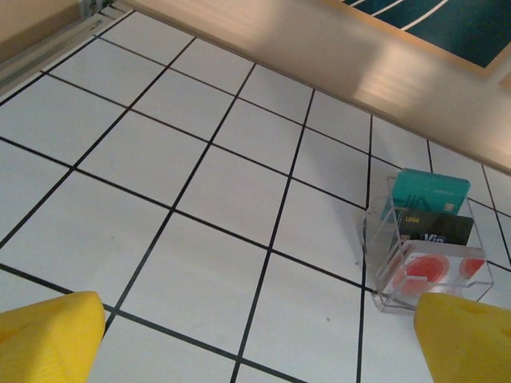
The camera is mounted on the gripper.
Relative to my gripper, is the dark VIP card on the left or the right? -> right
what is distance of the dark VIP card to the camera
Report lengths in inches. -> 12.1 inches
